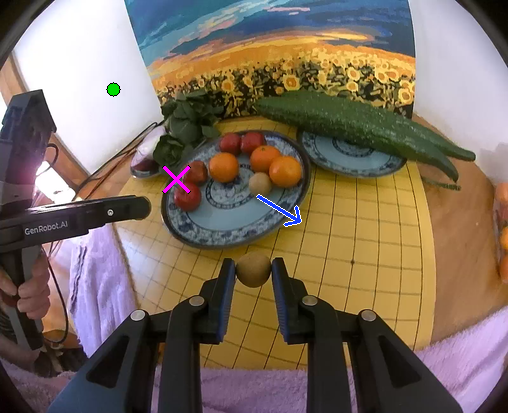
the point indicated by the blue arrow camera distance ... 7.1 inches.
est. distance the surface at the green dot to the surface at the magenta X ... 14.5 inches.
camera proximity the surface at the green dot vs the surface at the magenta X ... The surface at the magenta X.
